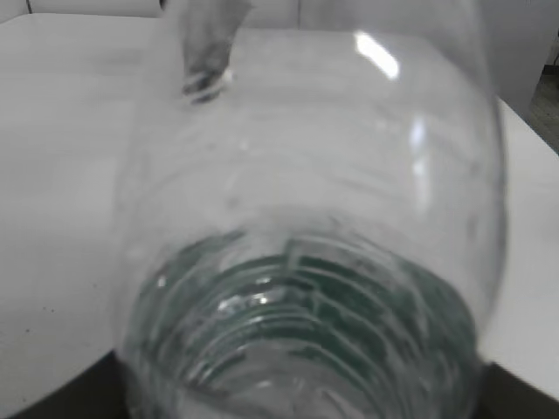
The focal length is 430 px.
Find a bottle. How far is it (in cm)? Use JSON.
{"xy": [317, 157], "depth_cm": 29.7}
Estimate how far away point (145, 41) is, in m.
0.50
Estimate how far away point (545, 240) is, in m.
0.24
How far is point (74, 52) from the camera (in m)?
0.46
